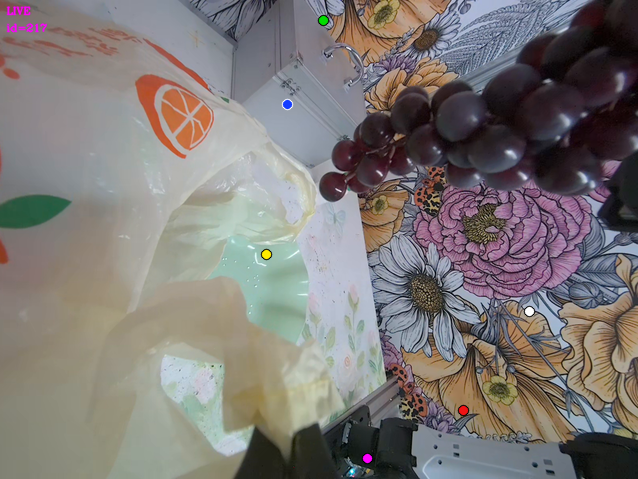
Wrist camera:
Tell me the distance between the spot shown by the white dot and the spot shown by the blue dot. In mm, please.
707 millimeters
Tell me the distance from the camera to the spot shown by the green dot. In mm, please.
558 millimeters
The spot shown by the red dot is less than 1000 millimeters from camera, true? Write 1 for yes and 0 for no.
1
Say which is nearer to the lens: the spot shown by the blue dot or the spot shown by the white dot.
The spot shown by the blue dot
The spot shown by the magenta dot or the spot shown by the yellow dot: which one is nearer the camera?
The spot shown by the yellow dot
